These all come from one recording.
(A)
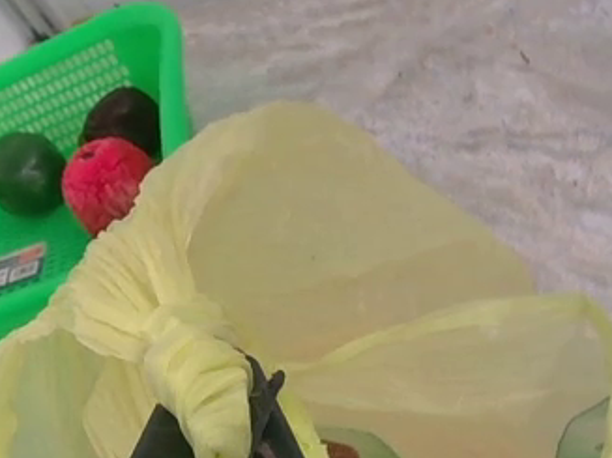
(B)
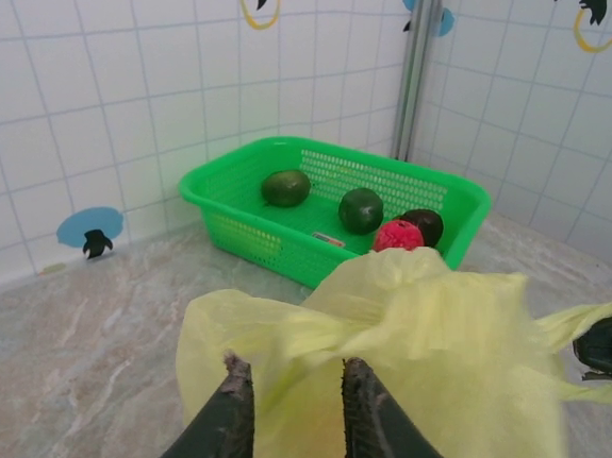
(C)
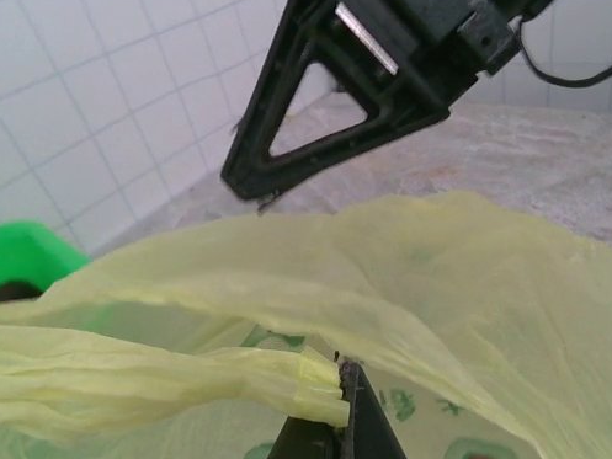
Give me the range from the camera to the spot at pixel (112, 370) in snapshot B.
40.9 centimeters
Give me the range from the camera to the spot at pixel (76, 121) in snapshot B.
51.5 centimeters
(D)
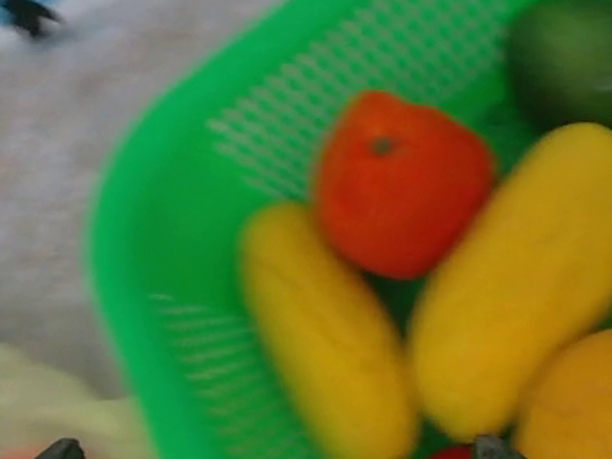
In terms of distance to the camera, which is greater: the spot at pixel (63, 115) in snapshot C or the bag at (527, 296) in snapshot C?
the spot at pixel (63, 115) in snapshot C
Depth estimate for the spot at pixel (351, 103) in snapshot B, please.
79.5 centimeters
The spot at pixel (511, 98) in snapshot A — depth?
46.9 centimeters
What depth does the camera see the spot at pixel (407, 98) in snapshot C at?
15.1 centimeters
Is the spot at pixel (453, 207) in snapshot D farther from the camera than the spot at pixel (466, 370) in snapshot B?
yes
